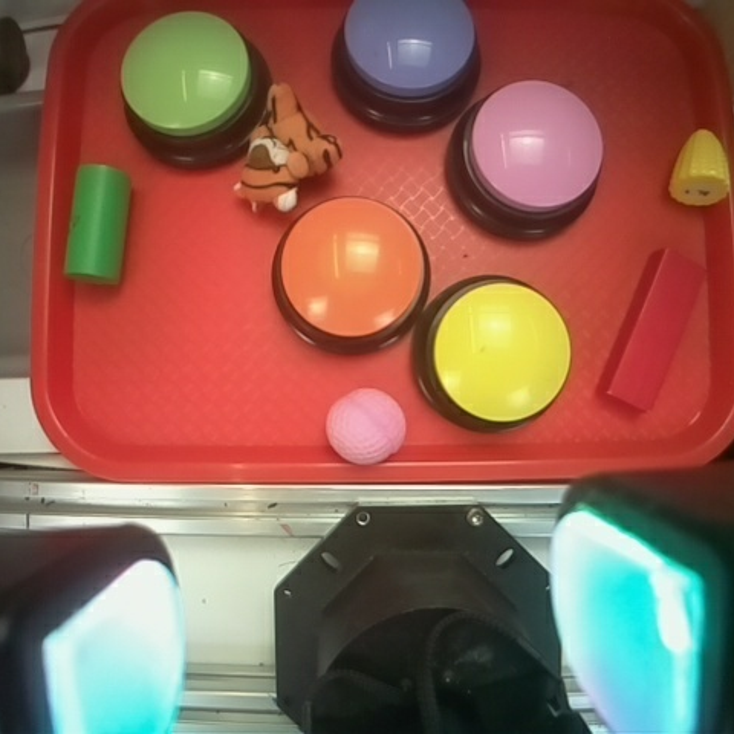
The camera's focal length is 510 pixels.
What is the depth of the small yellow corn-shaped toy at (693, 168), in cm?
27.8
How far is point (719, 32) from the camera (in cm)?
27.7
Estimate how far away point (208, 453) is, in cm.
28.0
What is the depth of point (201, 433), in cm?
28.7
